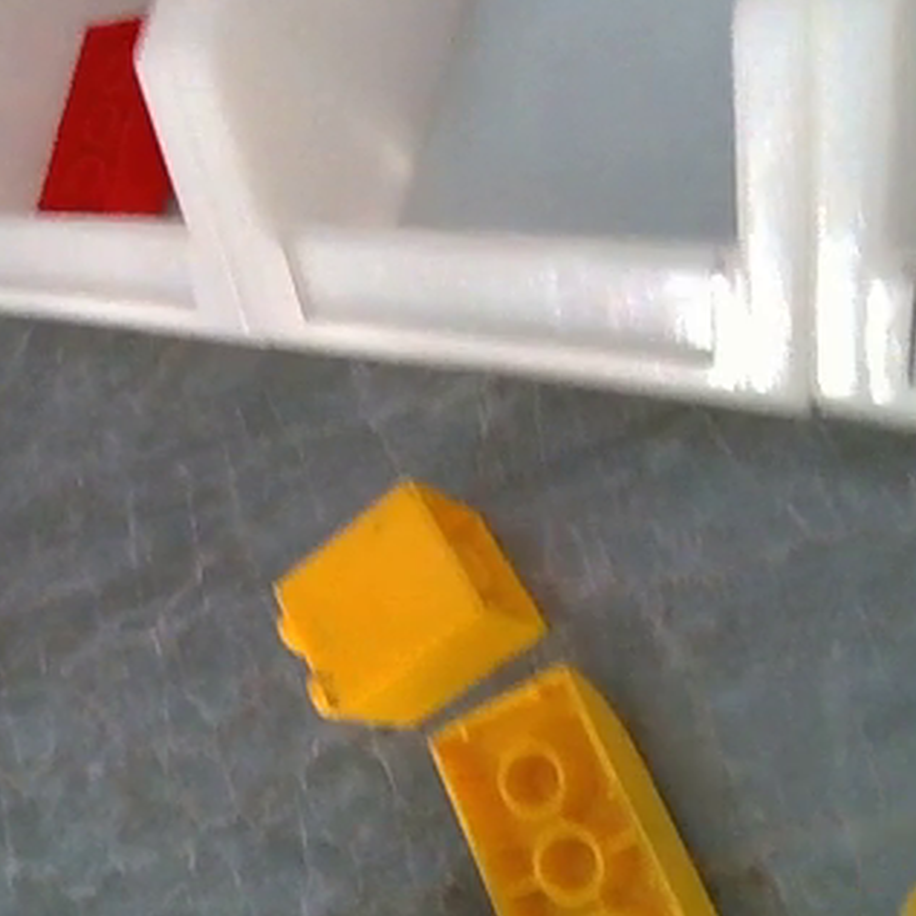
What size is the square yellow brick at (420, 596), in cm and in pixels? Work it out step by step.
Physical span ≈ 4.7 cm
Opposite edges: (313, 672), (495, 544)
Span in the image = √((495 − 313)² + (672 − 544)²) = 223 px
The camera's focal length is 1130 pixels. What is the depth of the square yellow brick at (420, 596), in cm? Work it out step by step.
Depth = focal length × physical span ÷ span in the image = 1130 × 4.7 ÷ 223 = 23.8 cm
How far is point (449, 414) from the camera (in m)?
0.26
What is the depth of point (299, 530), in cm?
27.8
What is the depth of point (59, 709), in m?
0.31
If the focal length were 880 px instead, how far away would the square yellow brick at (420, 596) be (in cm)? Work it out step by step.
Depth = focal length × physical span ÷ span in the image = 880 × 4.7 ÷ 223 = 18.5 cm
